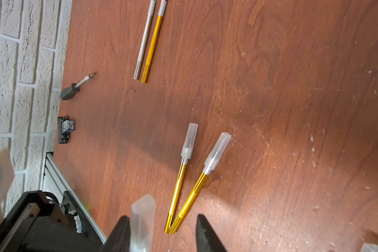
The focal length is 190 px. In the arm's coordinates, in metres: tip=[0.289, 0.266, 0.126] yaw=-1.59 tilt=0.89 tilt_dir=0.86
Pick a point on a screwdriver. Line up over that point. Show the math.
Screwdriver: pixel (76, 88)
Where the gripper would land: (164, 226)
Offset right in the picture ≈ -0.408 m
Offset up in the picture ≈ 0.147 m
Picture right, in the arm's axes = (cos(yaw), sin(yaw)) = (cos(-1.59), sin(-1.59)) = (-0.019, -1.000)
Picture up, in the arm's axes = (-sin(yaw), cos(yaw)) = (1.000, -0.019)
Move = offset right · picture right + offset up · picture up = -0.408 · (-0.019, -1.000) + 0.147 · (1.000, -0.019) = (0.155, 0.405) m
New position = tip + move = (0.289, 0.266) + (0.155, 0.405) = (0.444, 0.671) m
Length of the move = √(0.155² + 0.405²) = 0.434 m
Lined up already (within 0.02 m)? 0.434 ≥ 0.02, so no
